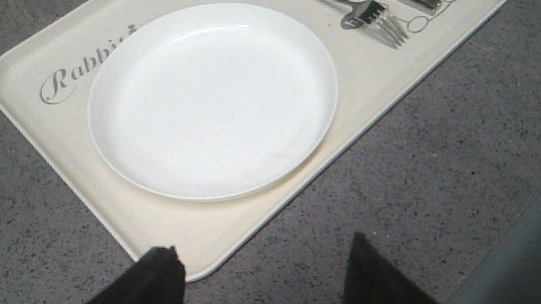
- the plate @ (214, 101) span across: 183 mm
